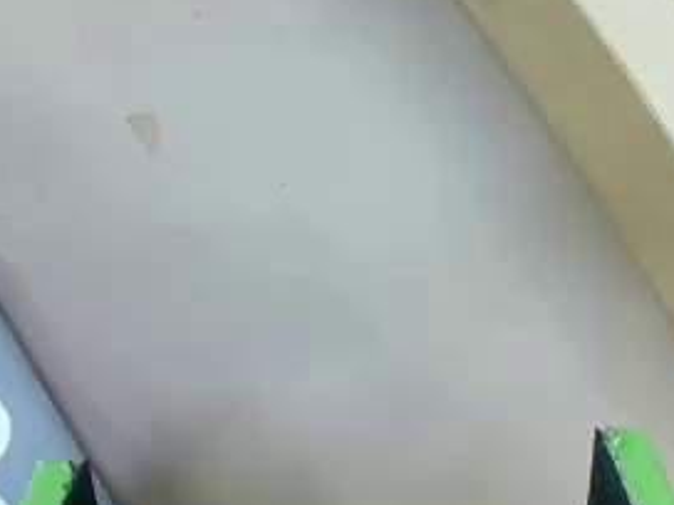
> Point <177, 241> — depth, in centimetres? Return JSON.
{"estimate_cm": 25.6}
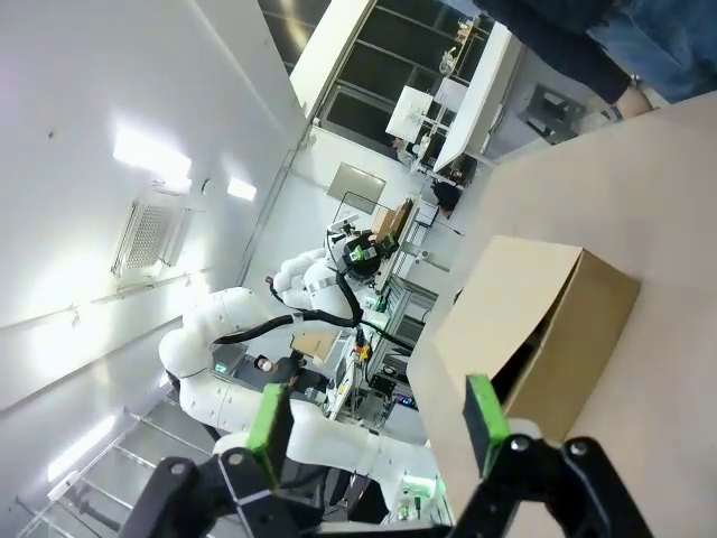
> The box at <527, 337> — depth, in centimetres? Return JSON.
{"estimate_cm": 35.9}
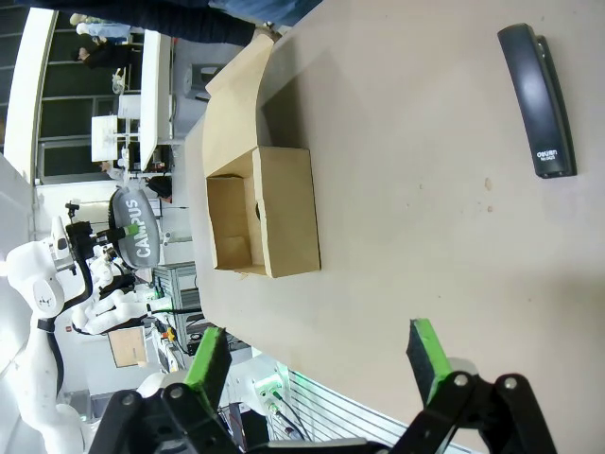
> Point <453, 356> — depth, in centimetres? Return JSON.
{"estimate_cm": 31.8}
